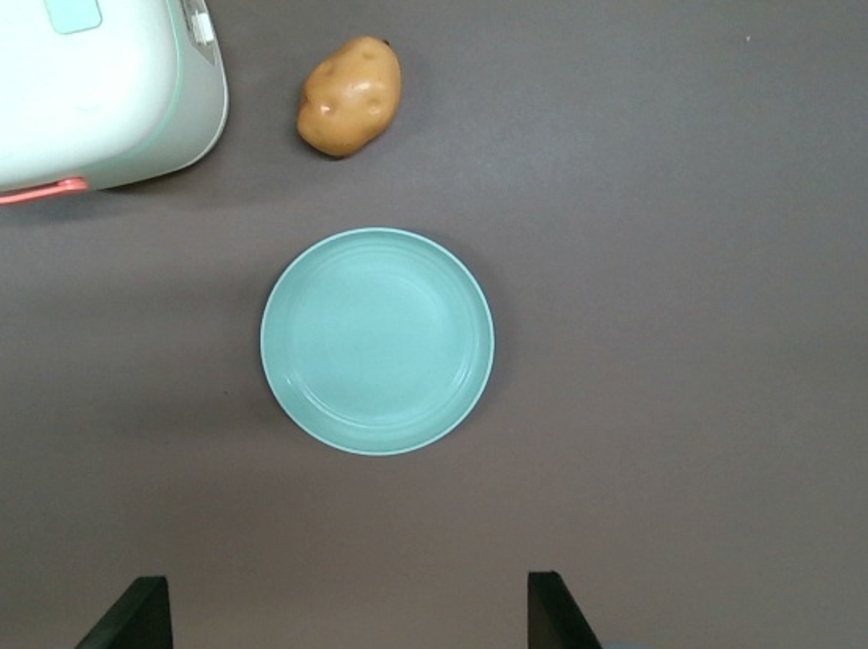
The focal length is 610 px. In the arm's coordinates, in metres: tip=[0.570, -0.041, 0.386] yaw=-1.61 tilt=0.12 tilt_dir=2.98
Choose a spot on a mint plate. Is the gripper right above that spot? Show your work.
Mint plate: pixel (379, 339)
Going straight down, the gripper lands at: (390, 313)
Error right in the image ≈ -0.010 m
Error up in the image ≈ -0.022 m
Image right, in the arm's axes = (cos(yaw), sin(yaw)) = (cos(-1.61), sin(-1.61)) = (-0.039, -0.999)
Image up, in the arm's axes = (-sin(yaw), cos(yaw)) = (0.999, -0.039)
Move = error right × image right + error up × image up = -0.010 × (-0.039, -0.999) + (-0.022) × (0.999, -0.039) = (-0.022, 0.011) m
Target = tip + move = (0.570, -0.041) + (-0.022, 0.011) = (0.548, -0.030) m
Distance to move = √((-0.022)² + 0.011²) = 0.025 m
Lined up (within 0.02 m)? 0.025 ≥ 0.02, so no
